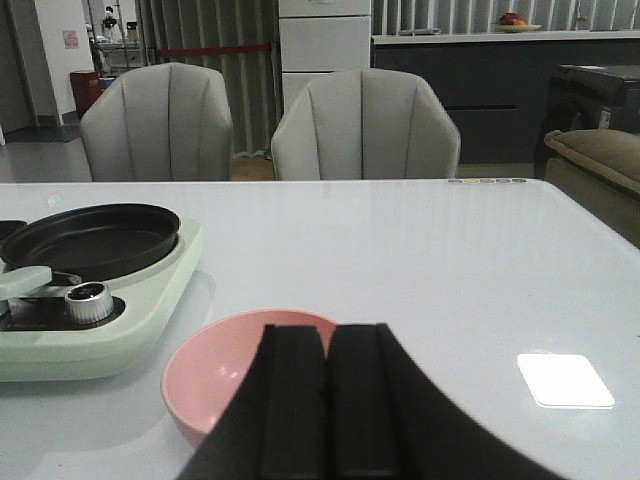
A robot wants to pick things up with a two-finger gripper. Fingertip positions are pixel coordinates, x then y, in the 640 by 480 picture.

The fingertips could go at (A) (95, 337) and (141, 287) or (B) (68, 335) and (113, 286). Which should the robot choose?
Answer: B

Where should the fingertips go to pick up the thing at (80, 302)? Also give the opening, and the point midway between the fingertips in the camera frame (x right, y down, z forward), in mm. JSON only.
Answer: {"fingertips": [[50, 318], [127, 300]], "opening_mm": 55, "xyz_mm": [-179, 64, 391]}

